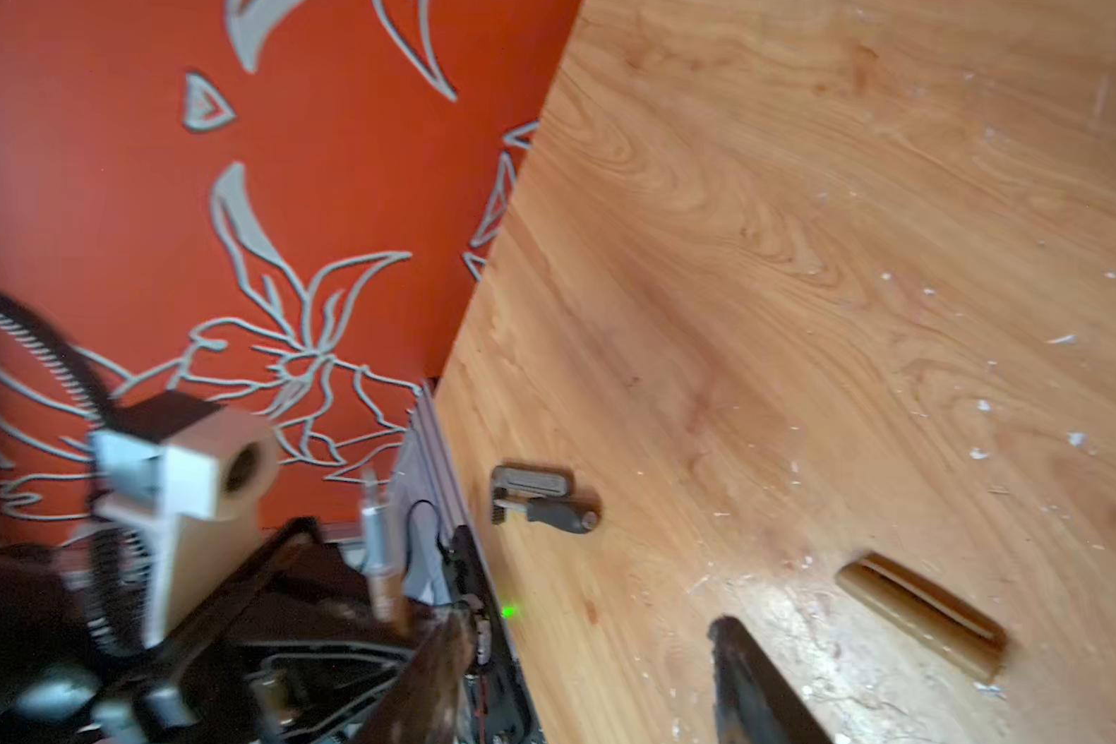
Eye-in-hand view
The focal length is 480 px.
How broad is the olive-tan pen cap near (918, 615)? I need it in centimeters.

2 centimeters

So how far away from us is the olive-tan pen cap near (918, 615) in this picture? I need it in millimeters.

190 millimeters

